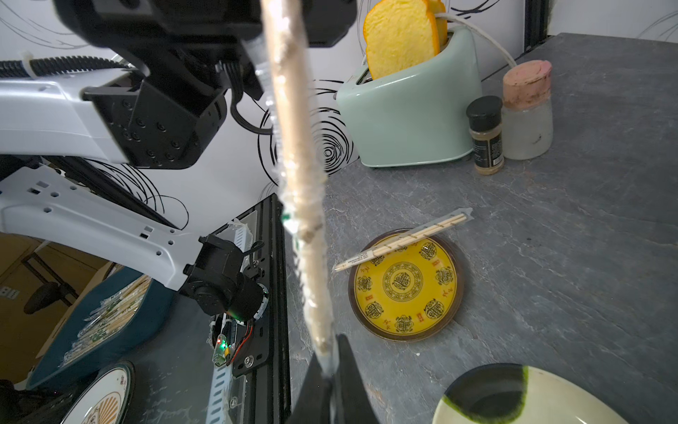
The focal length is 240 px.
Euclidean distance to the yellow plate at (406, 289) from fingertips (inches) ... 10
